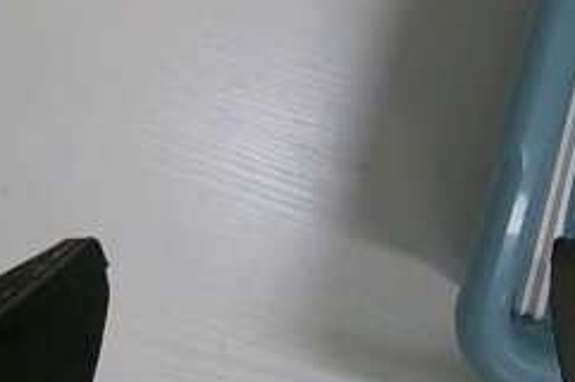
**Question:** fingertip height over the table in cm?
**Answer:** approx. 25.3 centimeters

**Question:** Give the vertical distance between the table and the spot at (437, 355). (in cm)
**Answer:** approx. 0.0 centimeters

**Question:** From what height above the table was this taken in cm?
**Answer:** approx. 39.5 centimeters

